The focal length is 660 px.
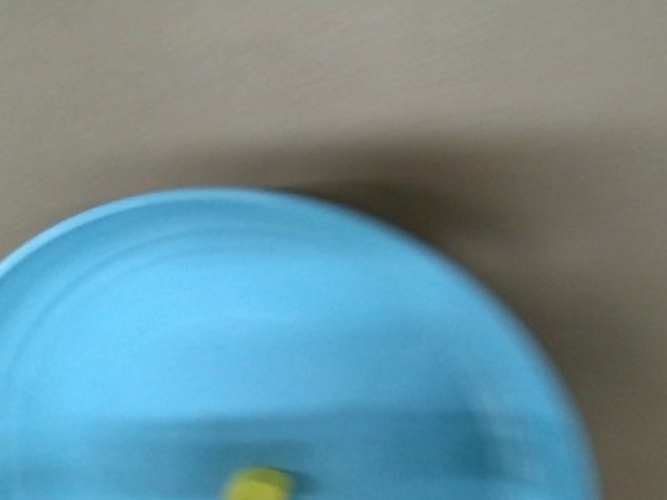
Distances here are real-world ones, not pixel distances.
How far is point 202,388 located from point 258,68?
0.09 meters

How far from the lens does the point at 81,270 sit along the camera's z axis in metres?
0.18

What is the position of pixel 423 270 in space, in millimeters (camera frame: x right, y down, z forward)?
(23, 5, 167)

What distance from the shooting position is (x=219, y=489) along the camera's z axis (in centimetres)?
20.2

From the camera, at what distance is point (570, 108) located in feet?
0.58

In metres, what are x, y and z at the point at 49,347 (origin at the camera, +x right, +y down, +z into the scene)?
(-0.085, 0.029, 0.193)

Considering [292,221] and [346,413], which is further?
[346,413]

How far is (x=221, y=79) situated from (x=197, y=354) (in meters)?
0.08

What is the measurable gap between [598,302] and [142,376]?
136mm

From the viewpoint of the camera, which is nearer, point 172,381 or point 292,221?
point 292,221

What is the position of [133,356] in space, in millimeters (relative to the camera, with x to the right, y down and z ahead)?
(-60, 32, 195)

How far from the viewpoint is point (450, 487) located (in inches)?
7.60

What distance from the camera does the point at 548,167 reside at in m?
0.18

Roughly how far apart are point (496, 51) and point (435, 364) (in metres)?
0.09

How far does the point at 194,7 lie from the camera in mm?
179

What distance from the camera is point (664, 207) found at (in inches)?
7.02

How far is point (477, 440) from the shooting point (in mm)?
186

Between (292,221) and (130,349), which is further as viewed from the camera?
(130,349)

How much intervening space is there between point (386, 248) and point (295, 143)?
0.04 m

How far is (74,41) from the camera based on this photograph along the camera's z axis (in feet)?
0.60
